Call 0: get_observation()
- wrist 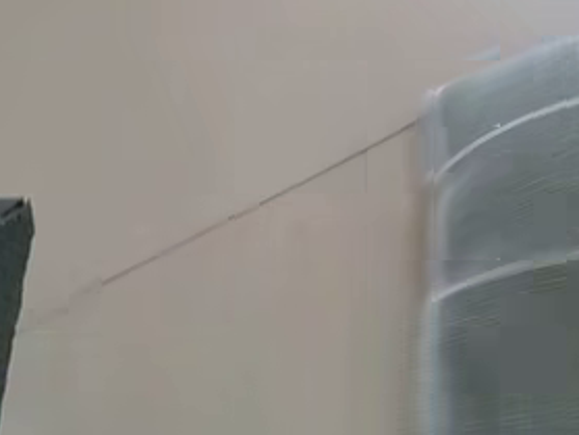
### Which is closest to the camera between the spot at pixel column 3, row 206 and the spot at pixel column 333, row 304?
spot at pixel column 3, row 206

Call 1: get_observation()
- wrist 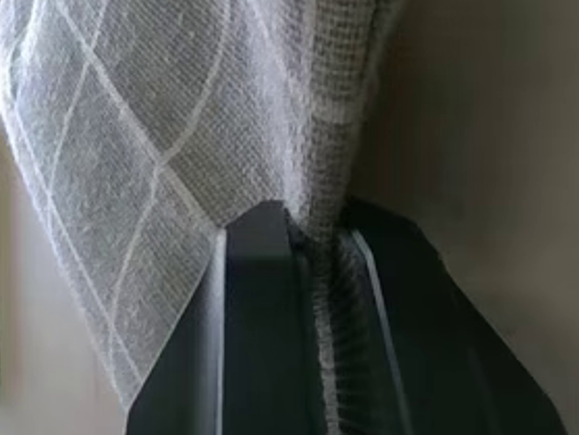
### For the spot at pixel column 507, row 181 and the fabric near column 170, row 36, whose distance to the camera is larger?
fabric near column 170, row 36

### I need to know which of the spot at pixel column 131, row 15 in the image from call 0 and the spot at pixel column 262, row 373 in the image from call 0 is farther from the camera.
spot at pixel column 131, row 15 in the image from call 0

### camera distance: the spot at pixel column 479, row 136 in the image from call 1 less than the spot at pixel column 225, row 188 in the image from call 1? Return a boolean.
True

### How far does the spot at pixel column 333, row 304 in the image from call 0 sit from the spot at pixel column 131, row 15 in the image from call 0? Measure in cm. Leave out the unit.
22.9

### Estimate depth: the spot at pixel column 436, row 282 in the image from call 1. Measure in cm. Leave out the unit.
7.9

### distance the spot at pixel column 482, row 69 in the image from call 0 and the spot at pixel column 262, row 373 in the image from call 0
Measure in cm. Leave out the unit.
12.7

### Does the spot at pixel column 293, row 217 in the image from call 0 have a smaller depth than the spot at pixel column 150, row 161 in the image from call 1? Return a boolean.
False

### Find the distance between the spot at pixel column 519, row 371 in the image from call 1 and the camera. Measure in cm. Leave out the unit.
7.2

